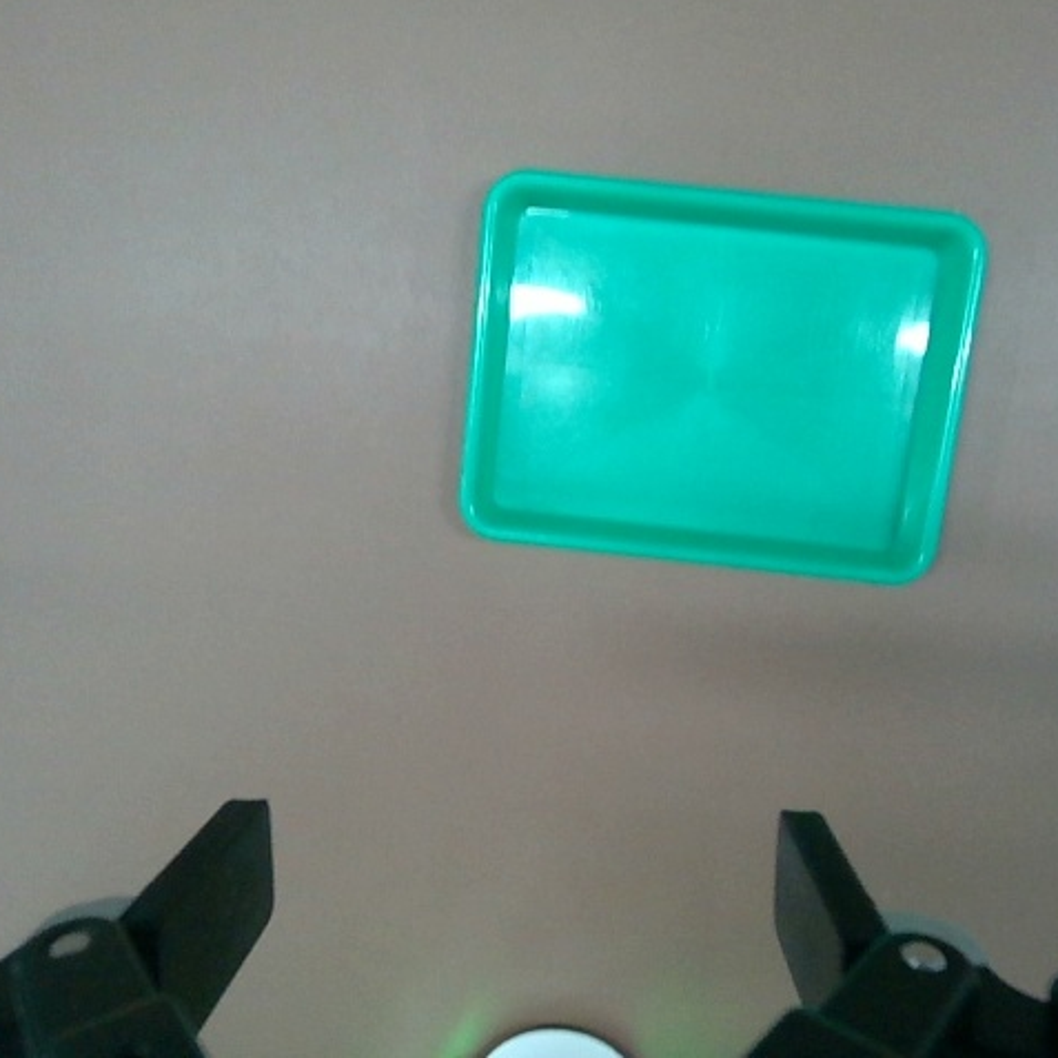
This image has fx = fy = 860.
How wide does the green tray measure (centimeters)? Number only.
33.8
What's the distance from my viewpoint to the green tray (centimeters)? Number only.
61.2
